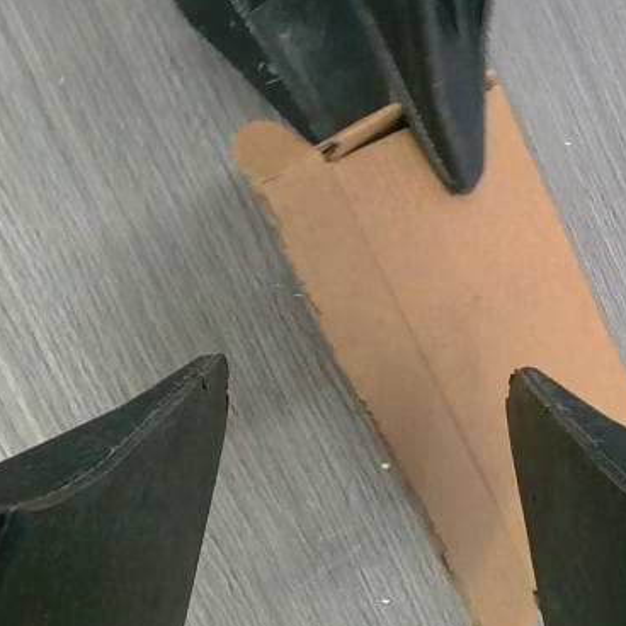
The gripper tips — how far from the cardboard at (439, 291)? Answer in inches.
roughly 1.2 inches
